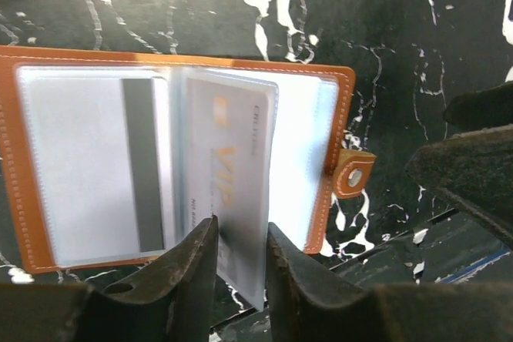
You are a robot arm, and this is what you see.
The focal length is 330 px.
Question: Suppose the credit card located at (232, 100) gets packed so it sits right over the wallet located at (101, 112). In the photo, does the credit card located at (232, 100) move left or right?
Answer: left

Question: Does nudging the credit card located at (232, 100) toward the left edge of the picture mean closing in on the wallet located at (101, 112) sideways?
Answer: yes

